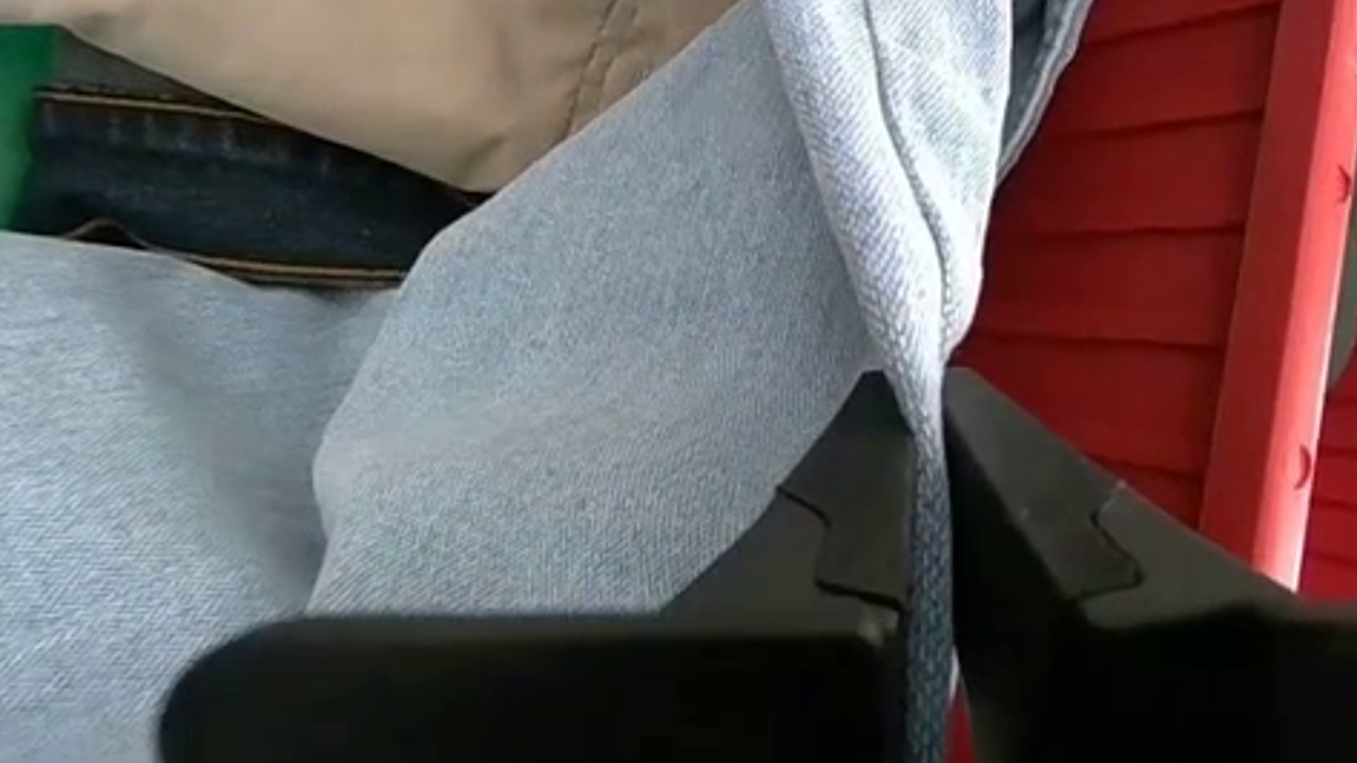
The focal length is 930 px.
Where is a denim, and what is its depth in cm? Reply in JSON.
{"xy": [170, 176], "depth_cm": 20.6}
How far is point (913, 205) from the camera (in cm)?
10.5
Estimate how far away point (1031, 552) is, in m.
0.064
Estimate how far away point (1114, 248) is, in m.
0.254
